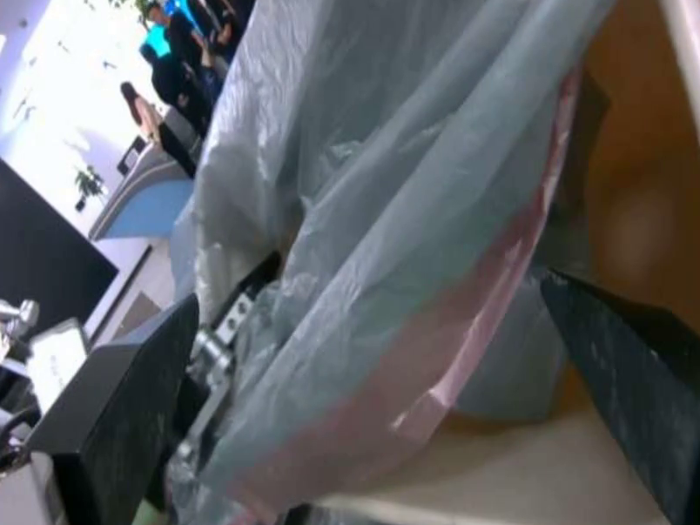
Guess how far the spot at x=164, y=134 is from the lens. 4814 mm from the camera.
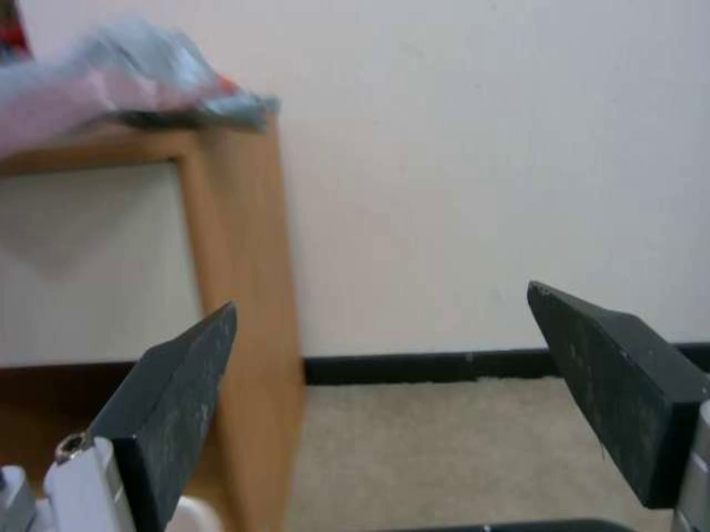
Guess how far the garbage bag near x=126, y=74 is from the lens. 275 mm from the camera.
